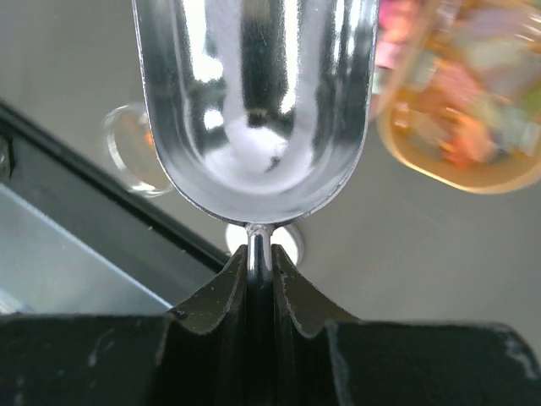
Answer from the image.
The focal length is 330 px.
How do point (427, 40) and point (356, 112) compare, which is closer to the camera?
Answer: Point (356, 112).
Which sits in front relative to the camera, point (74, 260) or point (350, 284)?
Answer: Point (350, 284).
Of the two, point (168, 161) and point (413, 241), which is closest to the camera?
Answer: Point (168, 161).
How far is point (383, 247) from me, looking through this camera?
Answer: 31.1 centimetres.
How far is point (413, 241) to point (383, 247)?
Answer: 2.8 centimetres.
